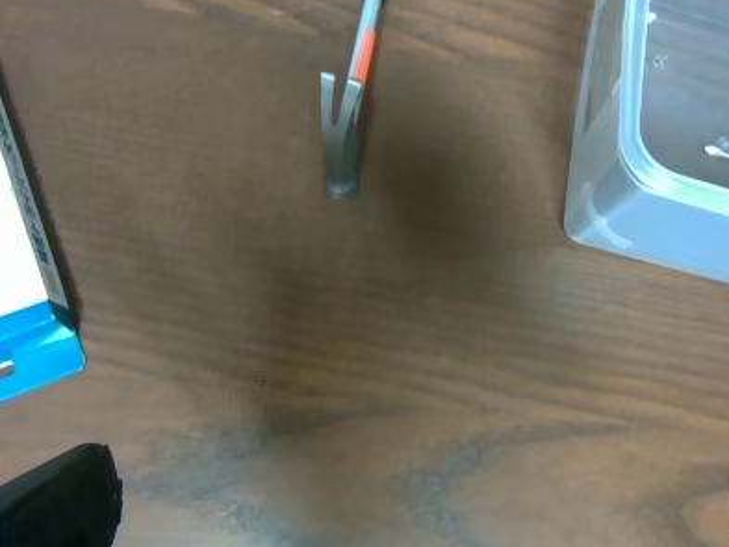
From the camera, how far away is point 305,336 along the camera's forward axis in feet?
0.89

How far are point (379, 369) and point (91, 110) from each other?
180 mm

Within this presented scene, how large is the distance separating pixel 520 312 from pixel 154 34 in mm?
225

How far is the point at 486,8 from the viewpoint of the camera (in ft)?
1.06

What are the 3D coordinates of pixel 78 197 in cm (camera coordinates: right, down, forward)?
(-12.5, -3.4, 28.5)

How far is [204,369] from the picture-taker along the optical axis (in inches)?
10.51

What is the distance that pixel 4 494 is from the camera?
0.265 feet

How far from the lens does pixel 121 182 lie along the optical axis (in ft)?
0.94

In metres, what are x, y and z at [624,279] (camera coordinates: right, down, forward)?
(0.128, 0.003, 0.283)

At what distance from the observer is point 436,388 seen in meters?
0.27

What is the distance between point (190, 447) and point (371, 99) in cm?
18.1

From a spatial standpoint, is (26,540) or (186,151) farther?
(186,151)

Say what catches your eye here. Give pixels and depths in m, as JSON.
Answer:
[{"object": "container", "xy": [613, 167], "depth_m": 0.216}, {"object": "hammer", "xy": [355, 93], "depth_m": 0.253}]

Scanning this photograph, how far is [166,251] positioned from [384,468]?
135mm

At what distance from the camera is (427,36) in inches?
12.43

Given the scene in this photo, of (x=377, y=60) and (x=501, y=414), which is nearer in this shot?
(x=501, y=414)

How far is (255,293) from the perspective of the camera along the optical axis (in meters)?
0.28

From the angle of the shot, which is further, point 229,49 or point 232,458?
point 229,49
